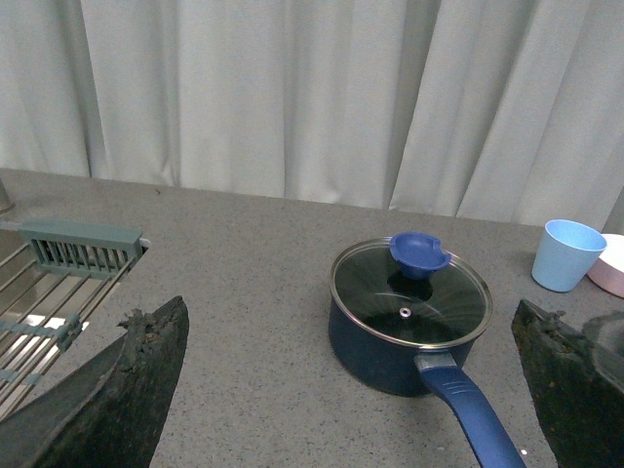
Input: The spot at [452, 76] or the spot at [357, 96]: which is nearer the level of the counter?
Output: spot at [357, 96]
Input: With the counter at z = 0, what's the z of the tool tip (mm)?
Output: 271
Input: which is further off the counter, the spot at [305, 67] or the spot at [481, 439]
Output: spot at [305, 67]
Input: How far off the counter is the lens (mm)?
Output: 341
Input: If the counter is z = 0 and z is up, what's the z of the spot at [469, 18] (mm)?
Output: 321
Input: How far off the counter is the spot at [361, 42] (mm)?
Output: 280
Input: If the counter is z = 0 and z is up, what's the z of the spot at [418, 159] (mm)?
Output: 110
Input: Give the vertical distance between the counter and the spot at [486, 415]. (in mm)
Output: 95
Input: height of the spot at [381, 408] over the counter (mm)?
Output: 0
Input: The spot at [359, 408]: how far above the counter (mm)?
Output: 0
